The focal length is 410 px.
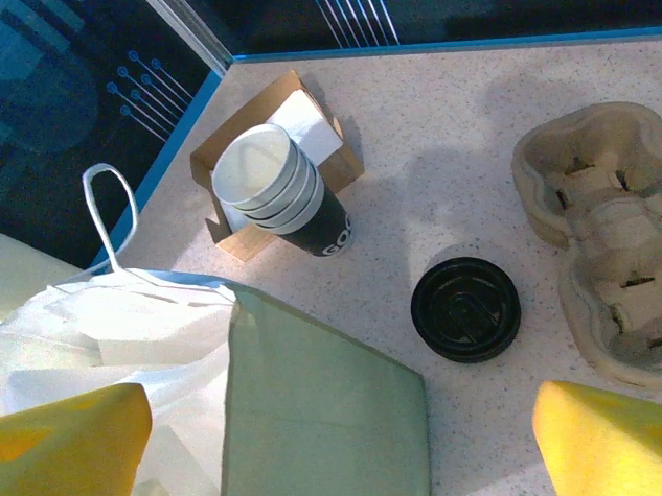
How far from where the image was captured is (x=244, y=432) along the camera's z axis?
0.15 metres

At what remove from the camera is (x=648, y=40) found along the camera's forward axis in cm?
41.4

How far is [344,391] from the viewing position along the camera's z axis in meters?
0.24

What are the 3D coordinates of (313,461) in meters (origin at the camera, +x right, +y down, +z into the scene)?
(-0.008, 0.102, 0.193)

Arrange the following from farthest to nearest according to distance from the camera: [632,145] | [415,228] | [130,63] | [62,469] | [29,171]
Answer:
[130,63] > [29,171] > [415,228] > [632,145] > [62,469]

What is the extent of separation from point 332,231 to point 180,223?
342 mm

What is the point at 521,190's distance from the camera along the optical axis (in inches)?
12.90

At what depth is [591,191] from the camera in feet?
1.11

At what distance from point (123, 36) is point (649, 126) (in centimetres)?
80.6

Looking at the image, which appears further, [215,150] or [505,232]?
[215,150]

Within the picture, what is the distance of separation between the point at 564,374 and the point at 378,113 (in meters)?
0.39

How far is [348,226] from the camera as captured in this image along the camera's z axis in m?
0.47

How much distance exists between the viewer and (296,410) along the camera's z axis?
190 mm

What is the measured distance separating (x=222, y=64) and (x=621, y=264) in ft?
2.70

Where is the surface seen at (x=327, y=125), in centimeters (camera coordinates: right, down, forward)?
(-0.4, -17.3, 58.2)

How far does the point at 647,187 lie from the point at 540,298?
11.8 centimetres

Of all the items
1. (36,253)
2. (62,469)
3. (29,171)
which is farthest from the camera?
(29,171)

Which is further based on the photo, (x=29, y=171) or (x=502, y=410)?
(x=29, y=171)

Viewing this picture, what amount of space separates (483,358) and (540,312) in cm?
7.0

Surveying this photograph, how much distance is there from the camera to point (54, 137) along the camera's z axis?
0.69m

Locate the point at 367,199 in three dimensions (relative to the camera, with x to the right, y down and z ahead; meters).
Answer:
(0.045, -0.059, 0.503)

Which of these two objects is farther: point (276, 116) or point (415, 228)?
point (276, 116)

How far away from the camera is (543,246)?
376 millimetres
